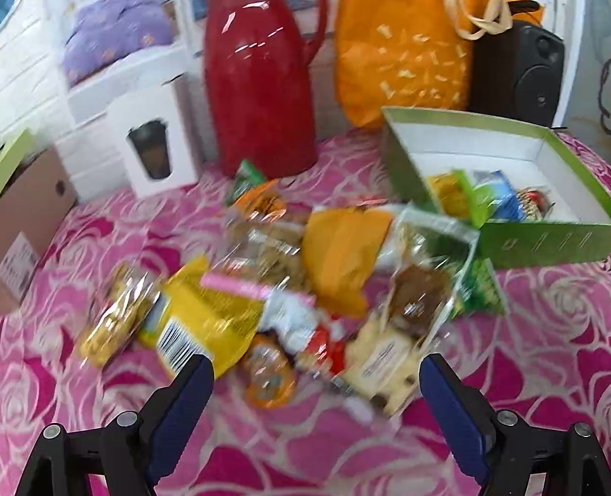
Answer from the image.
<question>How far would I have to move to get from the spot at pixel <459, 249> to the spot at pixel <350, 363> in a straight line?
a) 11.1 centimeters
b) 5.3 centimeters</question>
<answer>a</answer>
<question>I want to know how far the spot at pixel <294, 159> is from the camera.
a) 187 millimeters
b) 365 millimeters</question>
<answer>b</answer>
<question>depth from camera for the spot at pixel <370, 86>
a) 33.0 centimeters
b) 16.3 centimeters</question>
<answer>a</answer>
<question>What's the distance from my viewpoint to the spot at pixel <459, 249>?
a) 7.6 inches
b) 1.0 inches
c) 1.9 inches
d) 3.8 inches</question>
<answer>a</answer>
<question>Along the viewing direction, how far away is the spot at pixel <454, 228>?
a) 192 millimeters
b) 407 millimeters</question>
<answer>a</answer>
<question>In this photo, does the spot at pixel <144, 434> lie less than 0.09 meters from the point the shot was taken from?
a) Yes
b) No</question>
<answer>a</answer>
